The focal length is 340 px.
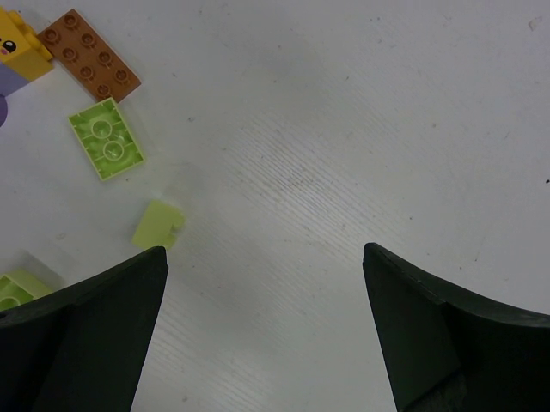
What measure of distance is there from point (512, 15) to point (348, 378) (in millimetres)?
354

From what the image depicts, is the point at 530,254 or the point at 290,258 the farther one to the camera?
the point at 530,254

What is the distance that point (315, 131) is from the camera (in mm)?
272

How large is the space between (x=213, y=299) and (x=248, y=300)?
0.088ft

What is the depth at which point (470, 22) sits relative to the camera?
299mm

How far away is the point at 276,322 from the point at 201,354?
0.061m

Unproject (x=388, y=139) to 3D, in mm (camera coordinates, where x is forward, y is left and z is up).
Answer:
(283, -94, 58)

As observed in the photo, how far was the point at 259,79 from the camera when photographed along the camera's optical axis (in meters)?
0.263

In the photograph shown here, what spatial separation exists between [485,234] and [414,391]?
0.838 ft

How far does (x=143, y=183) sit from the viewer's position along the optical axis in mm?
247

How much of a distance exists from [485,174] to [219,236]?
0.239m

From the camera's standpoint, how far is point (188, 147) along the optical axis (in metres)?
0.253

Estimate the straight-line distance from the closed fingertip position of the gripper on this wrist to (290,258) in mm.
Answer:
121

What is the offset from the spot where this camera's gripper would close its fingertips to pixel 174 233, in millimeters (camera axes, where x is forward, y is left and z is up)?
(91, 67, 2)

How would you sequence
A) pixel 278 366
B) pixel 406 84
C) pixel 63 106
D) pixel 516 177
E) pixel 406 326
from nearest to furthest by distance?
pixel 406 326 → pixel 63 106 → pixel 278 366 → pixel 406 84 → pixel 516 177

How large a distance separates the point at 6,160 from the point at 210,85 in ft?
0.495

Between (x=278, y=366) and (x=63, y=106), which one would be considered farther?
(x=278, y=366)

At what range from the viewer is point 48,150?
0.235m

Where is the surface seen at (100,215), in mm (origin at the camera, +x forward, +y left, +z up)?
(242, 126, -5)

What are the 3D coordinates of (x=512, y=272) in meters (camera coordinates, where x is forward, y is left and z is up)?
(0.307, -0.215, -0.058)

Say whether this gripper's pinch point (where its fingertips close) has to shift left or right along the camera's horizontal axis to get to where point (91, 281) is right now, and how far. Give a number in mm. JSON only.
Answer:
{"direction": "left", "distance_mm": 51}

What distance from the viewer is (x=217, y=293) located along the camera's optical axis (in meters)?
0.257

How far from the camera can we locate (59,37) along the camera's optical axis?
227mm

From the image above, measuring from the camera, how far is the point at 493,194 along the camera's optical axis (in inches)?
11.93

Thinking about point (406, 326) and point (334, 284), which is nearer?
point (406, 326)

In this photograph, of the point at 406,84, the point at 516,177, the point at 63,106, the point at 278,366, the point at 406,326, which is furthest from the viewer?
the point at 516,177

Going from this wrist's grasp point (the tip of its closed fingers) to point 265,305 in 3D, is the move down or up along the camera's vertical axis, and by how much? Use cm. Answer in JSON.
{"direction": "down", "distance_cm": 5.6}
